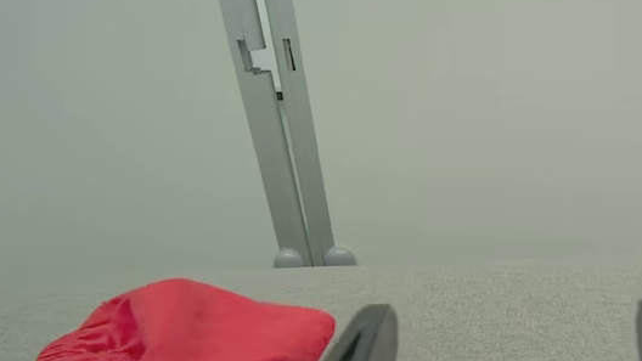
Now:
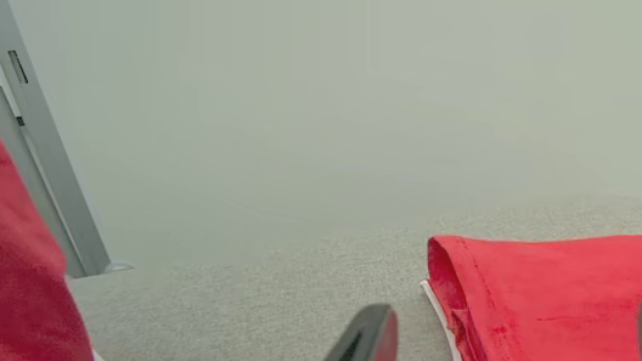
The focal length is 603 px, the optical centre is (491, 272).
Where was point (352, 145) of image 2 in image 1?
[576, 162]
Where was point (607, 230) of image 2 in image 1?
out of view
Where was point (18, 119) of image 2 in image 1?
[279, 95]
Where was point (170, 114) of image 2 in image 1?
[411, 113]
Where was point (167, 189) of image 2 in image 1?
[394, 184]
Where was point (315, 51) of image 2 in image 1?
[559, 64]
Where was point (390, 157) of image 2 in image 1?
[612, 179]
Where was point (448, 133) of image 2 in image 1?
out of view
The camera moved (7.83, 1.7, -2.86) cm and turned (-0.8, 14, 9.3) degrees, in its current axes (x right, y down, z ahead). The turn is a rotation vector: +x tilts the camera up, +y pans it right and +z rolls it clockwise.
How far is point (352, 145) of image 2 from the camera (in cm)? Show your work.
Match in image 1: (576, 162)
Lens distortion: small
Without the rotation = (576, 162) rotated by (0.8, -14, -9.3) degrees = (409, 153)
Parallax in x = 409 - 352 = 57 px
Pixels from centre = 409 - 491 = -82 px
Depth = (focal length · move right - pixels from centre · move ahead) / parallax = (603 · 7.83 - (-82) · (-2.86)) / 57 = (4721.49 - 234.52) / 57 = 4486.97 / 57 = 78.7 cm
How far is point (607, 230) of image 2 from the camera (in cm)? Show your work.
Match in image 1: out of view, so can't triangulate
Depth by eye ≈ 48.5 cm
